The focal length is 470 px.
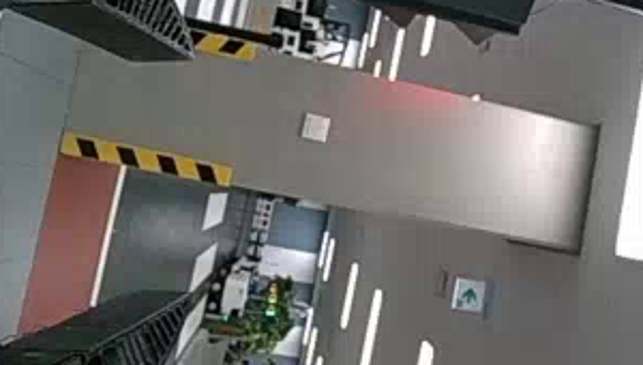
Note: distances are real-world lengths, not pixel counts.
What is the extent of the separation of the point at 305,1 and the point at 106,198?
7.118 m

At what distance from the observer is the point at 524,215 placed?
2.361 meters

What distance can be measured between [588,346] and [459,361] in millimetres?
1556

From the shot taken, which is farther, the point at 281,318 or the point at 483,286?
the point at 281,318

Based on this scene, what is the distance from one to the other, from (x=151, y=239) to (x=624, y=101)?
12.499 ft

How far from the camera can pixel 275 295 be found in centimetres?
955.3

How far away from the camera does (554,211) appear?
2.373m

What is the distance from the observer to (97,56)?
226.0 centimetres

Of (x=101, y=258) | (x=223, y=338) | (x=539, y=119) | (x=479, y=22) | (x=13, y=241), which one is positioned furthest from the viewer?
(x=223, y=338)

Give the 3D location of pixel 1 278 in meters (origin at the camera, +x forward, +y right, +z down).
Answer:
(2.013, -1.321, 0.395)

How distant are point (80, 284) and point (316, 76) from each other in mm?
1979

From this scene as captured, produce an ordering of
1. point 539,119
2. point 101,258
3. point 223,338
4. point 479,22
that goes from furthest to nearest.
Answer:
1. point 223,338
2. point 101,258
3. point 539,119
4. point 479,22

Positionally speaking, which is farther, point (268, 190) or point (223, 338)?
point (223, 338)

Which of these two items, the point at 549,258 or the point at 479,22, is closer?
the point at 479,22

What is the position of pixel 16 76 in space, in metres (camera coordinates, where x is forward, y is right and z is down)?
(1.828, -1.152, -0.403)

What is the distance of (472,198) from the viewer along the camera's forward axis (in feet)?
7.710

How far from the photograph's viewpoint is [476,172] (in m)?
2.356

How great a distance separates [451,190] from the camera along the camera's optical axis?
2.344 m

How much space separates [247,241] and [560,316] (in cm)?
908.0

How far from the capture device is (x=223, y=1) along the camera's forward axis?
4.667m

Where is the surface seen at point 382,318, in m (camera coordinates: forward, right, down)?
(6.221, 0.829, 1.834)

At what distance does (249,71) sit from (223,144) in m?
0.381

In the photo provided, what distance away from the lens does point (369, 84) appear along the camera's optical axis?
2.342 meters
